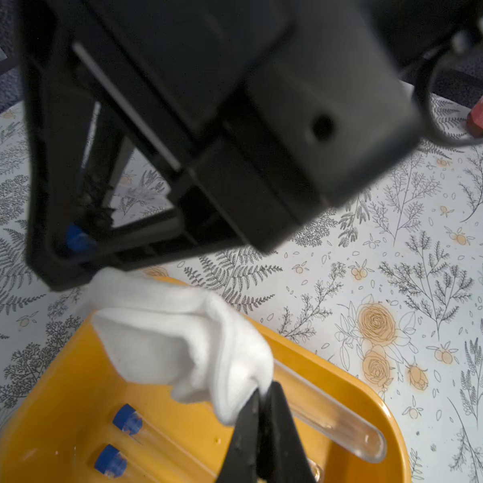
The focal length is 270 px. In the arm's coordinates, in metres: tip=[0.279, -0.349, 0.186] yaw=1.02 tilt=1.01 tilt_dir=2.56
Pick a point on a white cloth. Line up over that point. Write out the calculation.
White cloth: at (171, 331)
Spot straight below the gripper: (252, 405)
Error right in the picture: about -0.032 m
Error up in the picture: about 0.017 m
Picture right, in the arm's axes = (cos(yaw), sin(yaw)) = (cos(1.02), sin(1.02)) = (0.523, 0.852)
Picture up, in the arm's axes = (-sin(yaw), cos(yaw)) = (-0.852, 0.523)
Move = error right * picture right + error up * picture up = -0.032 * (0.523, 0.852) + 0.017 * (-0.852, 0.523) = (-0.031, -0.018) m
New position = tip + move = (0.279, -0.349) + (-0.031, -0.018) = (0.248, -0.367) m
Distance to move = sqrt((-0.031)^2 + (-0.018)^2) = 0.036 m
Lined up before moving (within 0.02 m)? 0.036 >= 0.02, so no
